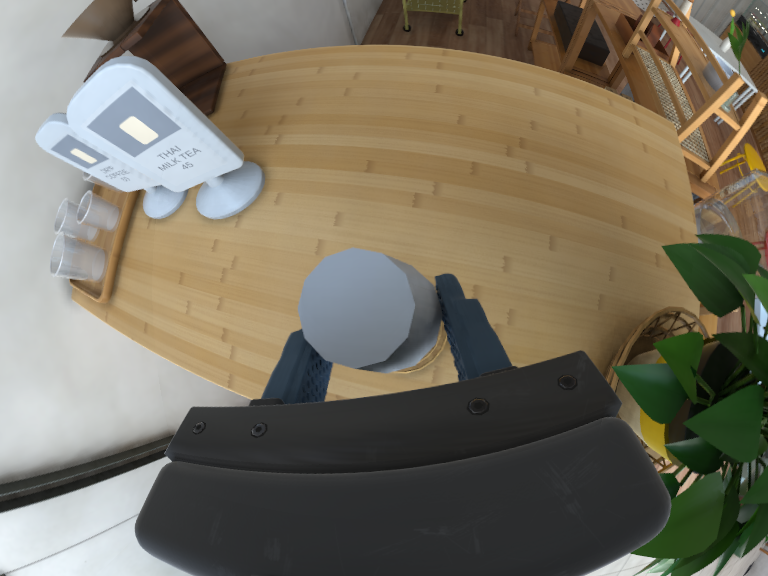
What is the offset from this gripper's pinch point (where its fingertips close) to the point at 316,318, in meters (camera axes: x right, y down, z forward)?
(-0.020, 0.001, -0.070)

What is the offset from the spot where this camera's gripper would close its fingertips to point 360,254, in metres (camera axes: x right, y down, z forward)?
(-0.008, -0.017, -0.070)

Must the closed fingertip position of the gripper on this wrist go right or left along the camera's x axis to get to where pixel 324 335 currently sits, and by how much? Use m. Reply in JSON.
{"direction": "left", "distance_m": 0.018}

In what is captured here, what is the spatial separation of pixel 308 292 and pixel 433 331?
5.6 cm

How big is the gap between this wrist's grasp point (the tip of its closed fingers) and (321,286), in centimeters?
7.2

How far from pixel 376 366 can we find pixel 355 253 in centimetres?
3.4

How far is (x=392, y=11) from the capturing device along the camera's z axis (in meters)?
1.599

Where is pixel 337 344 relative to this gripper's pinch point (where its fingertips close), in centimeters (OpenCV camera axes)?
(-1.4, 0.8, -7.2)

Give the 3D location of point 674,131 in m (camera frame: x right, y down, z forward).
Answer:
(0.474, -0.256, 0.262)

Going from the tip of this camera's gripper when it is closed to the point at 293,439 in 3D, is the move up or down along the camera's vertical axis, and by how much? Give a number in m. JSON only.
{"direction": "down", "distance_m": 0.026}

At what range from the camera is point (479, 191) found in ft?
0.953

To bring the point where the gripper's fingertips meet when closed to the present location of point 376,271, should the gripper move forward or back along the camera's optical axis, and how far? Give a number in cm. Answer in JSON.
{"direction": "back", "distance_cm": 7.1}

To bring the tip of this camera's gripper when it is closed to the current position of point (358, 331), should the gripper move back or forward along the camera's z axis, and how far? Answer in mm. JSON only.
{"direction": "back", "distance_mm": 73}

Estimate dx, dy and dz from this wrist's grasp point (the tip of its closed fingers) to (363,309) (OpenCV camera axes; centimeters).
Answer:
(-0.7, -0.2, -7.2)

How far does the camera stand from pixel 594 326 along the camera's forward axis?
254 mm

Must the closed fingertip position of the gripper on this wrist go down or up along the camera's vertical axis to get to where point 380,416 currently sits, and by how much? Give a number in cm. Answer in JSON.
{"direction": "down", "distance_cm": 2.0}

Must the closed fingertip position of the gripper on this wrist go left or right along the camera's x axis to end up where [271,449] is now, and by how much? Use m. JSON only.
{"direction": "left", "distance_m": 0.026}

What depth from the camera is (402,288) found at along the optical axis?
0.080 m

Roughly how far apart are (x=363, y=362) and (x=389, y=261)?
2.9 centimetres

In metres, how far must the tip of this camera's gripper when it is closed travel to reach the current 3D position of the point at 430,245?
0.153
